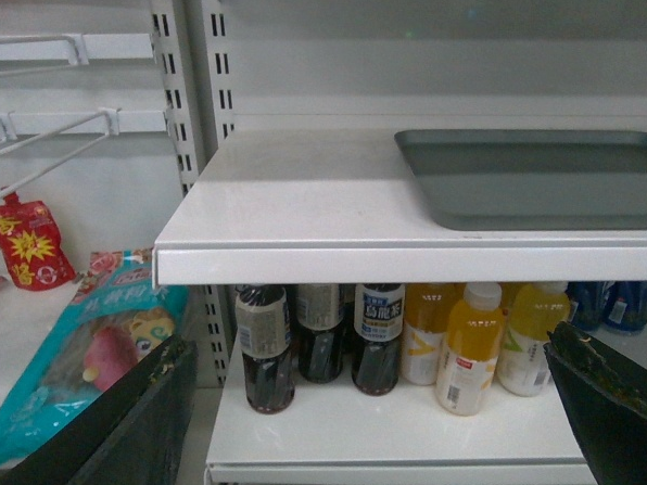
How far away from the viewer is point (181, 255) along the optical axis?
35.9cm

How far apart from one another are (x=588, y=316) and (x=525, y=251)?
1.356 ft

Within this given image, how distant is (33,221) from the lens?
2.224 ft

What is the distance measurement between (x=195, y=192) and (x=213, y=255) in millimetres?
129

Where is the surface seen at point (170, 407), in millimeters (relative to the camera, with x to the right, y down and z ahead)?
(-31, 34, 90)

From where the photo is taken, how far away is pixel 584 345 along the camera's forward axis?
8.8 cm

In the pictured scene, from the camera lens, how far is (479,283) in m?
0.50

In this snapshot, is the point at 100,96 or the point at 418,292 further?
the point at 100,96

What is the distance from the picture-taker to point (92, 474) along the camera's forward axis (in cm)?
6.5

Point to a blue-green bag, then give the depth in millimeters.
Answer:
[93,346], 540 millimeters

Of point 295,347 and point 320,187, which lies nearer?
point 320,187

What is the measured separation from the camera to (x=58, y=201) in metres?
0.71

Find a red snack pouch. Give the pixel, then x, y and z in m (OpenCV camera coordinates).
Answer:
(22, 242), at (-0.470, 0.000, 0.685)

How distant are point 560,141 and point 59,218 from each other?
0.78 metres

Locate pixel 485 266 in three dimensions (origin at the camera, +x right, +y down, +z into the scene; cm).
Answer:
(13.4, 2.0, 36.0)

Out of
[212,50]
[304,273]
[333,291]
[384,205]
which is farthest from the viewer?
[212,50]

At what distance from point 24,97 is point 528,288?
729 millimetres

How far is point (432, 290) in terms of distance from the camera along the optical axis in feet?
1.78

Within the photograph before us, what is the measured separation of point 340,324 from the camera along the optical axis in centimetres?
57.9
